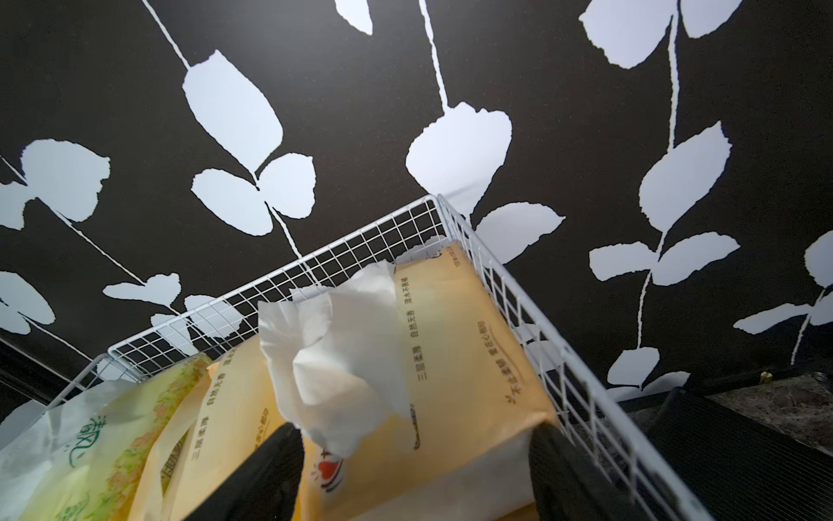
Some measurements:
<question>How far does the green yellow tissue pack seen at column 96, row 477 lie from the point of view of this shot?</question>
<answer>0.142 meters</answer>
